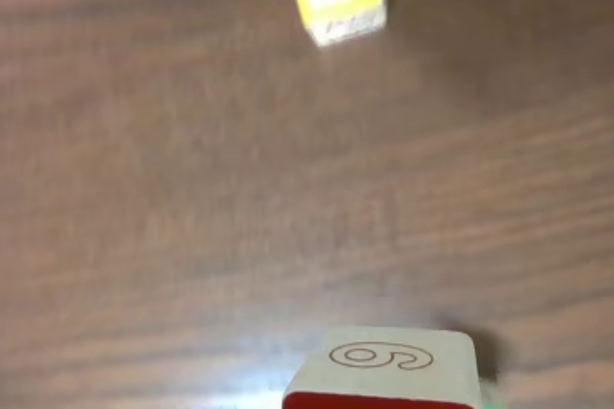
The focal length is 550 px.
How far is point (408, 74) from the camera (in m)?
0.220
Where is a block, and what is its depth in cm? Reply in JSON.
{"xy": [381, 401], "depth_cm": 7.9}
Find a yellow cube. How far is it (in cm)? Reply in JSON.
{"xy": [336, 22], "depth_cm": 20.0}
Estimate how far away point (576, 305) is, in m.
0.230
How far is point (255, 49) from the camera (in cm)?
22.2
